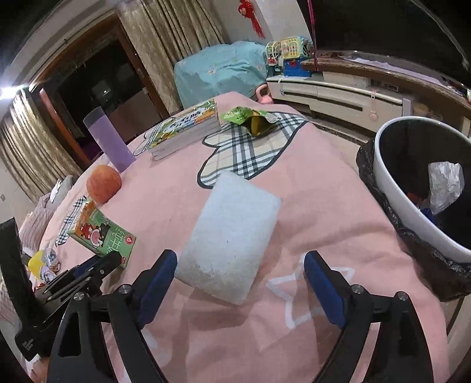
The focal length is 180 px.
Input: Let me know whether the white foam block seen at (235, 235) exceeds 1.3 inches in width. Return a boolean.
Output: true
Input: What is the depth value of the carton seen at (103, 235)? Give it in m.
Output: 0.165 meters
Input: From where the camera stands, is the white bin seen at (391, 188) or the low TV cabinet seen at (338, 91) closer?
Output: the white bin
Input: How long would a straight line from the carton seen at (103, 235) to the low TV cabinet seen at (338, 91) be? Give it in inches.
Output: 47.3 inches
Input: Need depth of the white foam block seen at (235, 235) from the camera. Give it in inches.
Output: 4.5 inches
